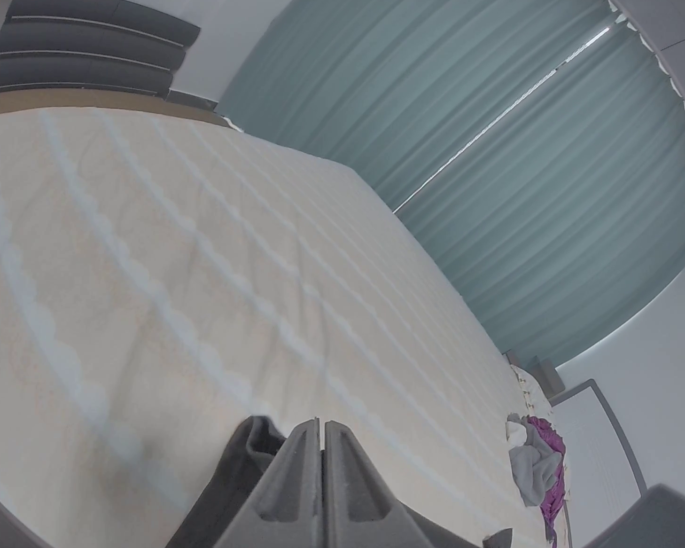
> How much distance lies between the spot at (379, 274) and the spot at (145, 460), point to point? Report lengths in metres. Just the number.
0.459
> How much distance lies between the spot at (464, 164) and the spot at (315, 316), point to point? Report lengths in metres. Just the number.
1.404
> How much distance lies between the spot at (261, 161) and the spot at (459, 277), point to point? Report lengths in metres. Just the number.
1.363
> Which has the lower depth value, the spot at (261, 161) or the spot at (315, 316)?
spot at (315, 316)
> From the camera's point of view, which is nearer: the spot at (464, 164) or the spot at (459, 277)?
spot at (464, 164)
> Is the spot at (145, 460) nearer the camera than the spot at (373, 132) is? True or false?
true
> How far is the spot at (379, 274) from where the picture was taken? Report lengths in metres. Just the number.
0.492
